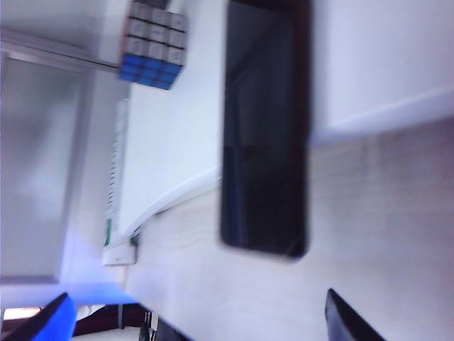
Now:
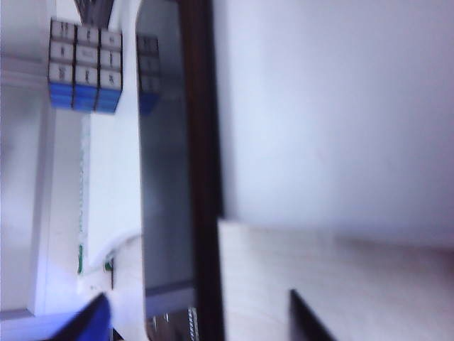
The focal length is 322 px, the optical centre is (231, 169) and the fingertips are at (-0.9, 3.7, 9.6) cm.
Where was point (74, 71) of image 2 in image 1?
[147, 45]
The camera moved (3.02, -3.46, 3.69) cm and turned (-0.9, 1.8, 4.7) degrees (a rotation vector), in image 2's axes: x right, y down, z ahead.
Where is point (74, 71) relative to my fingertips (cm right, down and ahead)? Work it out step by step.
Match in image 1: (147, 45)
Lens distortion: small
Without the rotation = (147, 45) rotated by (0.9, -1.8, -4.7) degrees = (125, 46)
Disparity in x = 125 - 74 = 51 px
Pixels from centre = 125 - 231 = -106 px
Depth = (focal length * move right - pixels from centre * move ahead) / disparity = (322 * 3.02 - (-106) * 3.69) / 51 = (972.44 - (-391.14)) / 51 = 1363.58 / 51 = 26.7 cm
Right of the camera = (x - centre x) * depth / focal length = (74 - 231) * 26.7 / 322 = -13.0 cm
Down from the camera = (y - centre y) * depth / focal length = (71 - 169) * 26.7 / 322 = -8.1 cm
Offset = (right, down, depth) - fingertips = (-13.0, -8.1, 26.7) - (-0.9, 3.7, 9.6) = (-12.1, -11.8, 17.1) cm
Would closing now pinch that exact spot? no
